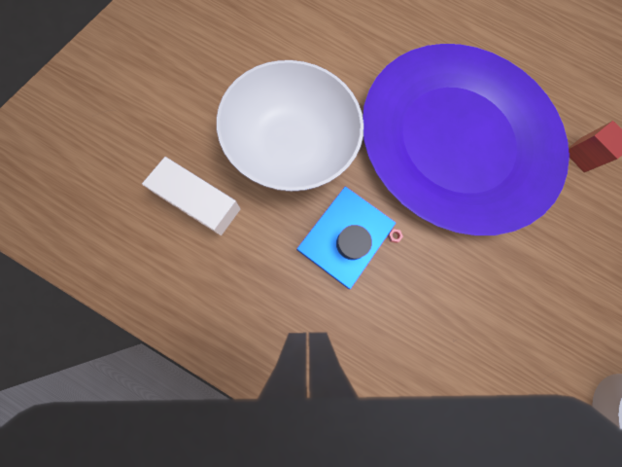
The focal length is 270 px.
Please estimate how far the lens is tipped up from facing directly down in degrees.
13 degrees

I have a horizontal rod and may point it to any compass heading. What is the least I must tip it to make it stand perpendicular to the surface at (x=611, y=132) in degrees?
90 degrees

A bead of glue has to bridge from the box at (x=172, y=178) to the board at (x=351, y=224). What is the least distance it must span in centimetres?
7.3 centimetres

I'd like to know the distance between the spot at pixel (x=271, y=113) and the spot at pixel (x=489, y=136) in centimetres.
25.9 centimetres

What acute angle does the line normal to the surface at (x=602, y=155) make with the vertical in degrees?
90 degrees

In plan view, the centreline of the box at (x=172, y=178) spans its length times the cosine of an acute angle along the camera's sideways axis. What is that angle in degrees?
32 degrees

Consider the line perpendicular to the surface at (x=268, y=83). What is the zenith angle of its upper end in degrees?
58 degrees

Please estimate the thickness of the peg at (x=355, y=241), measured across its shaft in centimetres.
3.3 centimetres

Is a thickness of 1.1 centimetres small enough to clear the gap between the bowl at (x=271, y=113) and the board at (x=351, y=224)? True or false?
True

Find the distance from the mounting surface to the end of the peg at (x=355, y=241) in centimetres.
1.5 centimetres

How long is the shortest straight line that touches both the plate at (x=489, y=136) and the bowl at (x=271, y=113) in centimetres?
1.7 centimetres

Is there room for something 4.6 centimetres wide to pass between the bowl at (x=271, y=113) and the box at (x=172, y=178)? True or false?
False

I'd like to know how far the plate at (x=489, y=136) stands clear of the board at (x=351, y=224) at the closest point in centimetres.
1.9 centimetres

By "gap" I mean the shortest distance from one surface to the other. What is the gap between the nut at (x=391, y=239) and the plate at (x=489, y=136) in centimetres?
2.3 centimetres

